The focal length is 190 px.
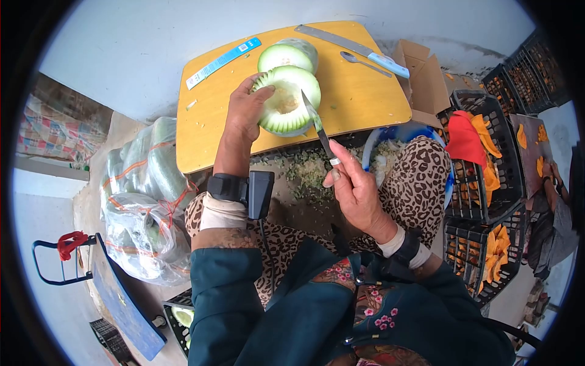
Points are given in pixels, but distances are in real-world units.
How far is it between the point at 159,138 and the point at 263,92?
19.90 inches

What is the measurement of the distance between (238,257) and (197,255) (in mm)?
59

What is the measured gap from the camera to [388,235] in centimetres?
25.9

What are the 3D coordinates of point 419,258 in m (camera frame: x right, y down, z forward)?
(0.201, 0.117, 0.251)

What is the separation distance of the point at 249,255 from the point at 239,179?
11.0 centimetres

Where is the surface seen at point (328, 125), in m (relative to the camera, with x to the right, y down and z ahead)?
(0.063, -0.135, 0.382)

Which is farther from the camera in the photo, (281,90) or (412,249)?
(281,90)

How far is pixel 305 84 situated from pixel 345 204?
0.202m

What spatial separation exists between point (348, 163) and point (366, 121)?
0.188 m

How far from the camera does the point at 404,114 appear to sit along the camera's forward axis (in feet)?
1.204

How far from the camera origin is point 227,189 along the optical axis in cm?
24.2

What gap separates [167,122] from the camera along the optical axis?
51.4cm

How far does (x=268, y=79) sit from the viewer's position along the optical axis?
0.921ft

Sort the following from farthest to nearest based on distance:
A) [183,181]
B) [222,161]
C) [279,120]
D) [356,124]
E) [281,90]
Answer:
[183,181] > [356,124] > [281,90] > [279,120] > [222,161]

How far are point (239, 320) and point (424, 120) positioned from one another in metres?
0.645

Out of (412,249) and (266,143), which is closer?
(412,249)

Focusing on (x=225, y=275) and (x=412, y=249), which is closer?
(x=225, y=275)

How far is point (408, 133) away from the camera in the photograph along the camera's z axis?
598 millimetres

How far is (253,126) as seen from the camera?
0.887 ft

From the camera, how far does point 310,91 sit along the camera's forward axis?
273 mm

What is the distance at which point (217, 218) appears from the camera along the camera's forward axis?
0.234m

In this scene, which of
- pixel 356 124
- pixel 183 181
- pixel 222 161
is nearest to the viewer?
pixel 222 161

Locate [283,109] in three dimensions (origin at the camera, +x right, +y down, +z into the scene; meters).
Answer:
(-0.031, -0.153, 0.341)
